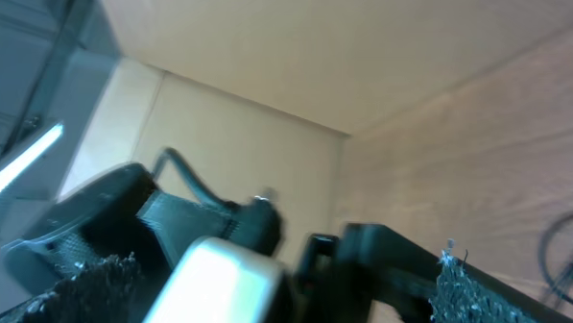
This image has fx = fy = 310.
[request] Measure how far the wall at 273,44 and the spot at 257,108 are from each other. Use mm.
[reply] 416 mm
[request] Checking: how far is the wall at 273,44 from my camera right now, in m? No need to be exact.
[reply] 0.67 m
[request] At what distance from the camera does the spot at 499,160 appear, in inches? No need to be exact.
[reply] 20 in
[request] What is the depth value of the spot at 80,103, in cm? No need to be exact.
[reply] 358 cm
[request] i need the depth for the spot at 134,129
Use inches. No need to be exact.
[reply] 37 in
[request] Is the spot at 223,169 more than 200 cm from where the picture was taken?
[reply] Nope
